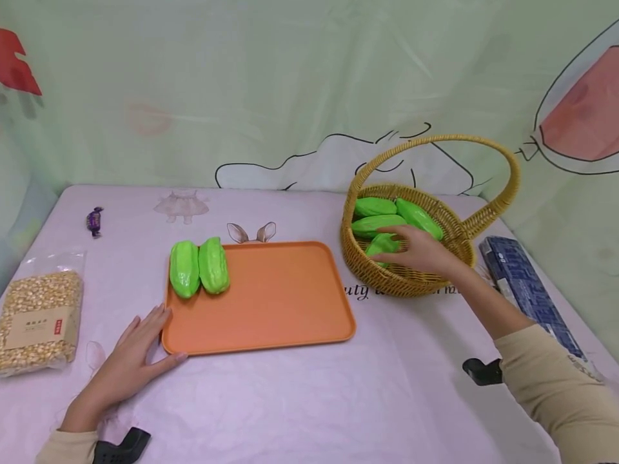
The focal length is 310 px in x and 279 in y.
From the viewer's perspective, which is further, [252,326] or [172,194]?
[172,194]

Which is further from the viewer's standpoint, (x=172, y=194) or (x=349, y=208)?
(x=172, y=194)

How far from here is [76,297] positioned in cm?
42.9

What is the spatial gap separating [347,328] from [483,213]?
1.083 ft

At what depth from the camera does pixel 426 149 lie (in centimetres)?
71.1

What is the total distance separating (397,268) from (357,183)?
0.211 meters

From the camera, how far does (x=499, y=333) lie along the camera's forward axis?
399 millimetres

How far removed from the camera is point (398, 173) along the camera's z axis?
0.752 metres

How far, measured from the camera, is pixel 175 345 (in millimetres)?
431

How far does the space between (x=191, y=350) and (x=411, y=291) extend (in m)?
0.366

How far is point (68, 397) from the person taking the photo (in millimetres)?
362

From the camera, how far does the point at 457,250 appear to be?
62.8 centimetres

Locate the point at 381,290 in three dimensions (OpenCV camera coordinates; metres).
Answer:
(0.126, 0.114, 0.568)

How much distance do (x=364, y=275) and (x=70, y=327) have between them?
18.49 inches

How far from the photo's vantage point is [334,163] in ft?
2.269

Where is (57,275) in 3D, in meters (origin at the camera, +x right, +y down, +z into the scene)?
(-0.385, 0.074, 0.429)

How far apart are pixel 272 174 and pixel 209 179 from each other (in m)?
0.142

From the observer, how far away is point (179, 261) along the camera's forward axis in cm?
48.6

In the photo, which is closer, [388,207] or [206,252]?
[206,252]

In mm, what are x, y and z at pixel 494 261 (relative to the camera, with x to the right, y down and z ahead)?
(363, 65, 662)

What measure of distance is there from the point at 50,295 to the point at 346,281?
479mm
